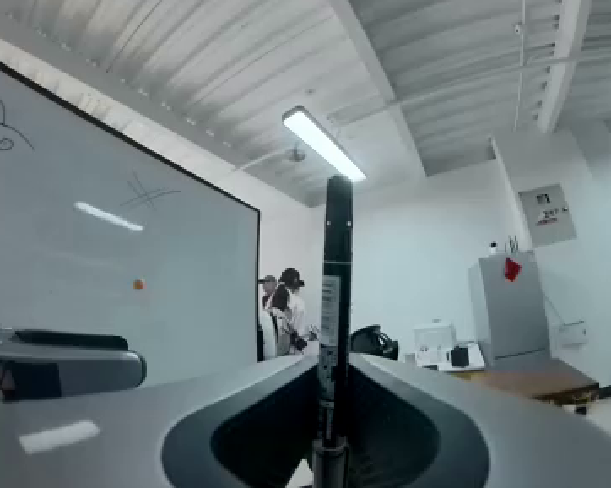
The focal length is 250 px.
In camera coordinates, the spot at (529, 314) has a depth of 1.53 metres.
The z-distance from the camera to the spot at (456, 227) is 2.46 metres.
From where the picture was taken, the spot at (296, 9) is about 1.20 metres away.
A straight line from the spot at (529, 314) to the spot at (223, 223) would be 2.21 metres long.
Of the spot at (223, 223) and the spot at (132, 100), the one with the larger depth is the spot at (132, 100).
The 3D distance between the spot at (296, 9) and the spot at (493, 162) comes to 2.49 metres.
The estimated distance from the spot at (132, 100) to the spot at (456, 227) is 3.27 metres.
